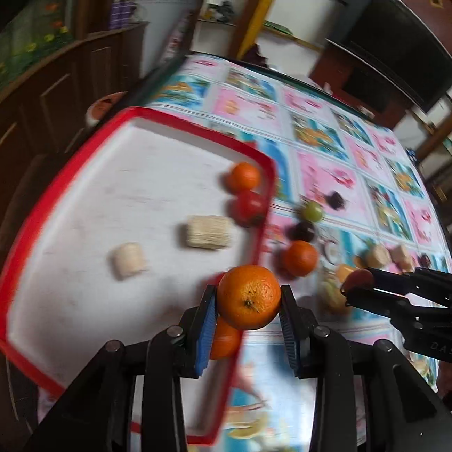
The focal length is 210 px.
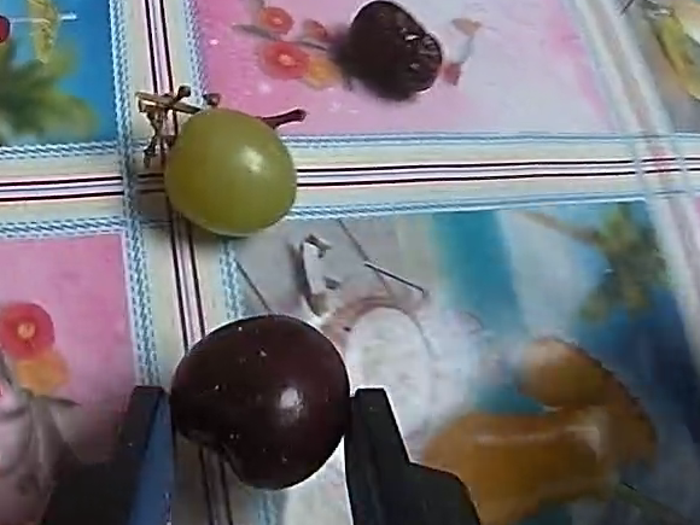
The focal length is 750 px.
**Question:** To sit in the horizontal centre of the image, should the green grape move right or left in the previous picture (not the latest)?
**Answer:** left

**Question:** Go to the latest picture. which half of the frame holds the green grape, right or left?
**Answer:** left

